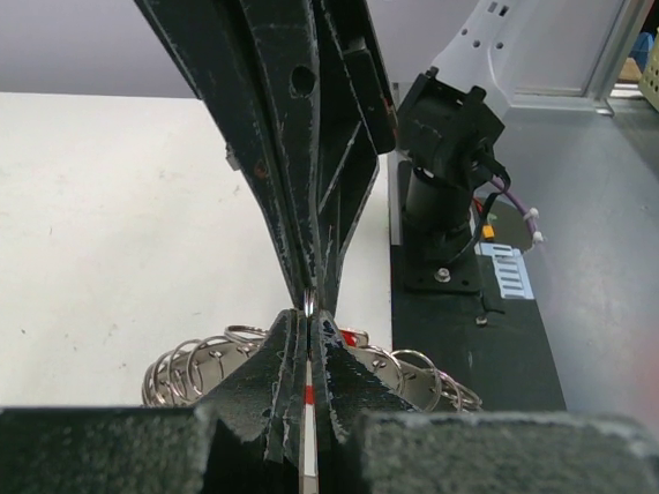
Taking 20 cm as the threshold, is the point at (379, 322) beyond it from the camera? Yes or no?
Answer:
Yes.
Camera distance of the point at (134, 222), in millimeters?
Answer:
It's 512 mm away.
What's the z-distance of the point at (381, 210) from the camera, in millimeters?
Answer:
The camera is 537 mm from the point at (381, 210).
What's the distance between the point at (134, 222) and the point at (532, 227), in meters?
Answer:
Close to 0.409 m.
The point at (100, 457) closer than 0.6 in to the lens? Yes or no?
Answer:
No.
